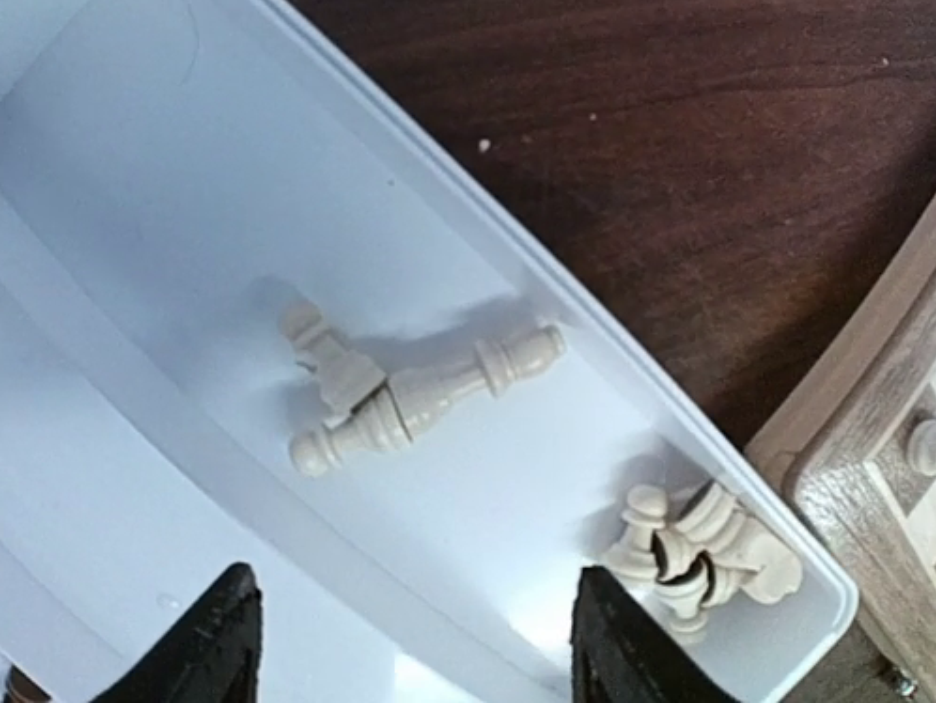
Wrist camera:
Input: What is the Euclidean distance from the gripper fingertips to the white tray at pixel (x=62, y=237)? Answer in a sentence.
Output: The fingertips are 124 mm from the white tray at pixel (x=62, y=237).
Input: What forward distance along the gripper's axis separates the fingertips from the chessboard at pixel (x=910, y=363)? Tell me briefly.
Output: Something like 55 mm.
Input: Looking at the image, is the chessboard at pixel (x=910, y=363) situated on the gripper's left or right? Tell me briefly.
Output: Looks like right.
